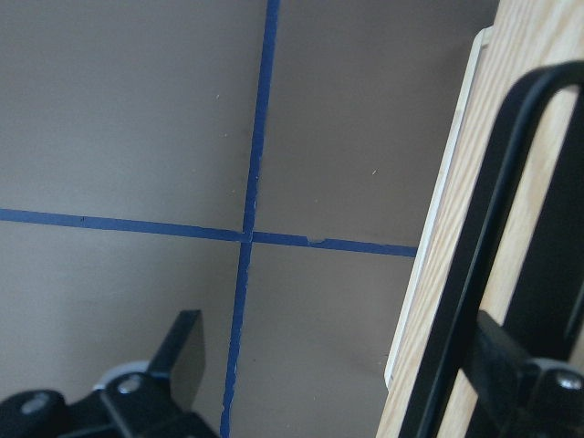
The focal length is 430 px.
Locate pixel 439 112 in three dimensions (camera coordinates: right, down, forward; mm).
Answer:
(122, -91, 373)

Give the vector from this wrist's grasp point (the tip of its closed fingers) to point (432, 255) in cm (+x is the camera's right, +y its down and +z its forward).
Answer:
(7.1, -1.5, 10.6)

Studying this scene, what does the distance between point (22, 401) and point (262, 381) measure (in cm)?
34.3

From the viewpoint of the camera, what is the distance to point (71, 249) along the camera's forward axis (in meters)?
0.362

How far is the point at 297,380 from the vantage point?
0.416 m

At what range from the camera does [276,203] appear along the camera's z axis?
1.225ft

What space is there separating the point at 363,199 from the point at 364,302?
100 millimetres

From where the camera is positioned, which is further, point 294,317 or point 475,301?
point 294,317

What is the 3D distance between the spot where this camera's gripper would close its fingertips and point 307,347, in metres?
0.264

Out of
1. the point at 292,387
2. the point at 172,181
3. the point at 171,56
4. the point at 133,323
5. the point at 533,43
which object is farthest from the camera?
the point at 292,387

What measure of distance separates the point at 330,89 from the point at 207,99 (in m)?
0.102

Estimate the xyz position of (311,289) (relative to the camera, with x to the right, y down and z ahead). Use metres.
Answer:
(0.011, 0.067, 0.396)

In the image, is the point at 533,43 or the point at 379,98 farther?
the point at 379,98

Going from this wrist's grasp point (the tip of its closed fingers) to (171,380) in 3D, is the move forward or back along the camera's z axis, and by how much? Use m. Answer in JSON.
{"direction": "back", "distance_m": 0.050}

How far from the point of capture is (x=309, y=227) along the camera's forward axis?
382 mm

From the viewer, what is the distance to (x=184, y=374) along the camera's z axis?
12.0 centimetres

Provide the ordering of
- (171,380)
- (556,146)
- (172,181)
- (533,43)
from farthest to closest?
1. (172,181)
2. (533,43)
3. (556,146)
4. (171,380)

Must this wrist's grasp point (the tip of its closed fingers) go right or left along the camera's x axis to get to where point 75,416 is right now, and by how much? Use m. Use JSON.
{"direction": "left", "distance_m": 0.062}

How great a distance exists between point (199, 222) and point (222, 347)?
4.78 inches

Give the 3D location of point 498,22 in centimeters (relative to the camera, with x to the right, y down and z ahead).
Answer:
(10.6, -10.4, 22.7)

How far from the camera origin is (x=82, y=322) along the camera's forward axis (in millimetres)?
378

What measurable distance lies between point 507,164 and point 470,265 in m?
0.029

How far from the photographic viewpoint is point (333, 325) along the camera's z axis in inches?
16.00

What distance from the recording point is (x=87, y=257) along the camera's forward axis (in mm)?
365

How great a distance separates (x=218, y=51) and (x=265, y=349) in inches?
10.53

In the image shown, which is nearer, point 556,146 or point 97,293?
point 556,146

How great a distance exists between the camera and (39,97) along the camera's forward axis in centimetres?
33.3
